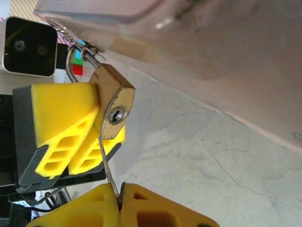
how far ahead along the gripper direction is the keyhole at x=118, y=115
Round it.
4 cm.
